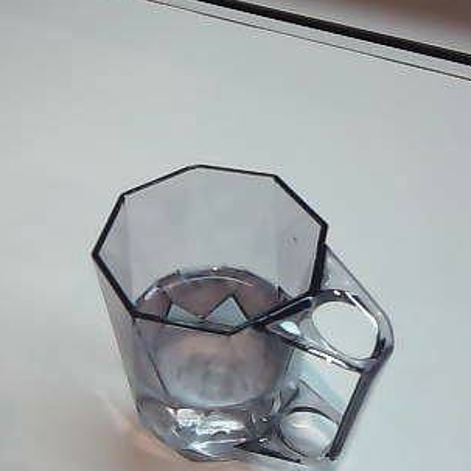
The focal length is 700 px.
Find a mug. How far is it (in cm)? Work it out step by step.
Position in the image: (216, 266)
Edge pixels: (205, 165), (290, 461)
Size in pixels = sqrt((290 - 205)^2 + (461 - 165)^2) = 308 px
True size ≈ 12.6 cm
Distance = focal length * true size / size in pixels = 700 * 12.6 / 308 = 28.6 cm
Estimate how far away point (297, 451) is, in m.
0.29
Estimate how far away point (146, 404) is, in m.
0.28
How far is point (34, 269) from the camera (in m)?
0.38
